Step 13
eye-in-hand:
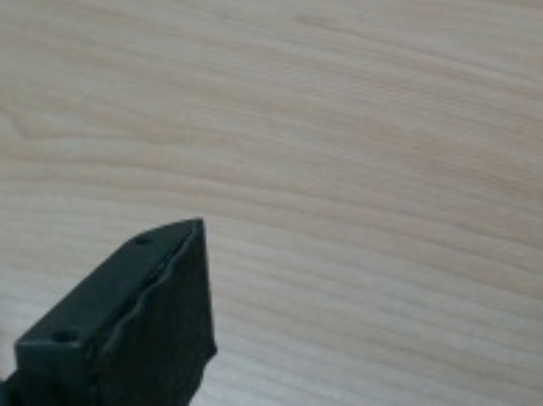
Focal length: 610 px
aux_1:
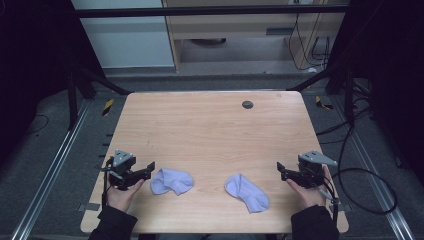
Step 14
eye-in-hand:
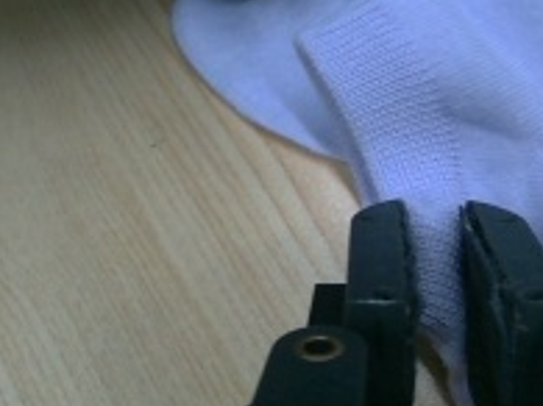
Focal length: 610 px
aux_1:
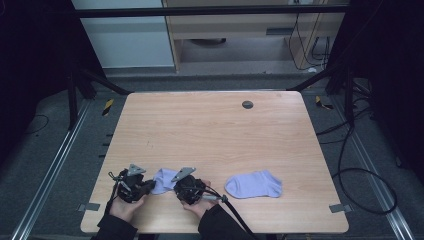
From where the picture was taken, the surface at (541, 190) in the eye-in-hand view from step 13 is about 19.7 cm away.
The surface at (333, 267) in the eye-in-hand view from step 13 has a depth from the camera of 19.3 cm.
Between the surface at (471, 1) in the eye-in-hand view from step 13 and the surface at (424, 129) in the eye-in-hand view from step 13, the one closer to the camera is the surface at (424, 129) in the eye-in-hand view from step 13.
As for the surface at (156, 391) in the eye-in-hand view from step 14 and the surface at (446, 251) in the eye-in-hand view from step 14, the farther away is the surface at (156, 391) in the eye-in-hand view from step 14.
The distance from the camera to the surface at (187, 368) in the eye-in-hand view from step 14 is 11.6 cm.
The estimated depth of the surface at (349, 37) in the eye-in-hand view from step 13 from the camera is 27.2 cm.
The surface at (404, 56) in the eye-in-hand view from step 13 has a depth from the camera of 25.6 cm.
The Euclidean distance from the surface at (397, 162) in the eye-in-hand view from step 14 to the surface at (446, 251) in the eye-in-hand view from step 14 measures 1.6 cm.
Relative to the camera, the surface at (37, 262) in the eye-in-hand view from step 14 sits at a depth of 13.3 cm.
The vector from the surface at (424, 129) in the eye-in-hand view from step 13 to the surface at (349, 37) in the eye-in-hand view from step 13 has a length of 6.9 cm.
